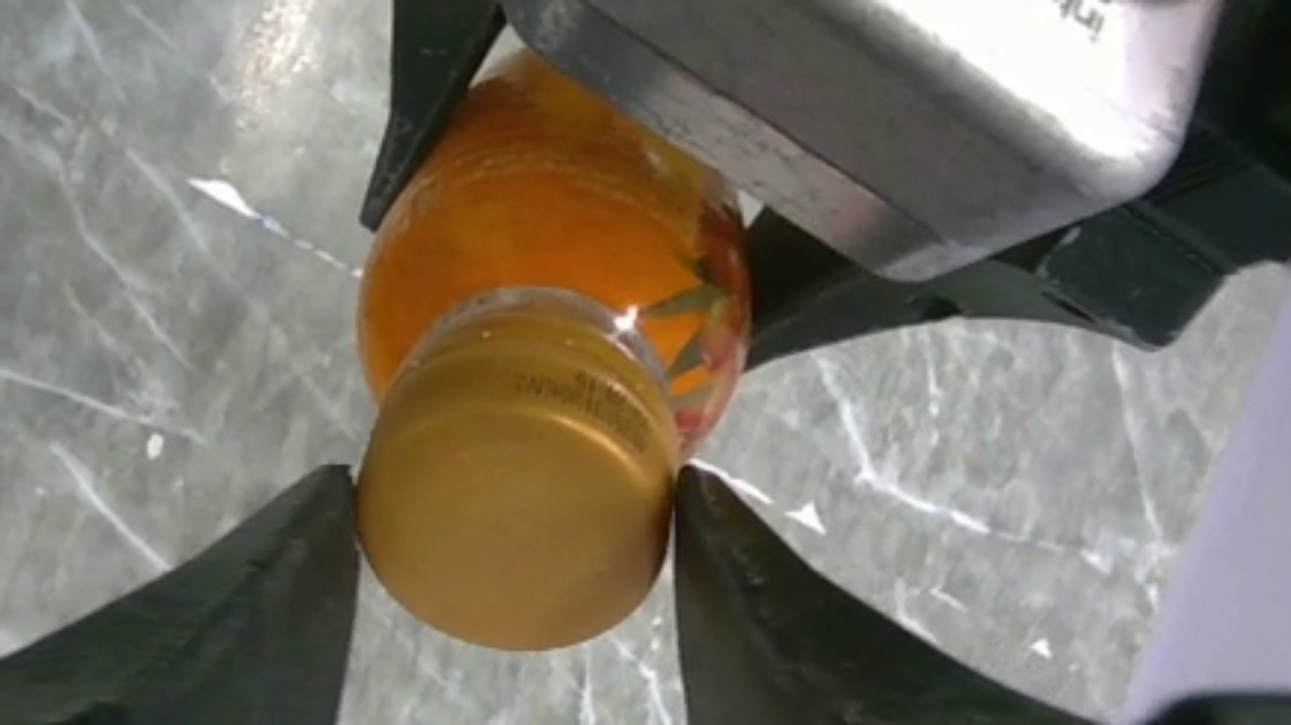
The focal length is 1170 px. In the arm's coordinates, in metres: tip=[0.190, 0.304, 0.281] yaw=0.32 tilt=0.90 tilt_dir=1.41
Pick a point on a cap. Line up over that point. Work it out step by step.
Cap: pixel (525, 448)
Where the gripper would land: (510, 495)
Offset right in the image ≈ -0.004 m
Offset up in the image ≈ 0.009 m
Image right, in the arm's axes = (cos(yaw), sin(yaw)) = (cos(0.32), sin(0.32)) = (0.949, 0.315)
Image up, in the arm's axes = (-sin(yaw), cos(yaw)) = (-0.315, 0.949)
Move = offset right × image right + offset up × image up = -0.004 × (0.949, 0.315) + 0.009 × (-0.315, 0.949) = (-0.007, 0.007) m
New position = tip + move = (0.190, 0.304) + (-0.007, 0.007) = (0.183, 0.311) m
Length of the move = √((-0.007)² + 0.007²) = 0.010 m
Already lined up (within 0.02 m)? 0.010 < 0.02, so yes
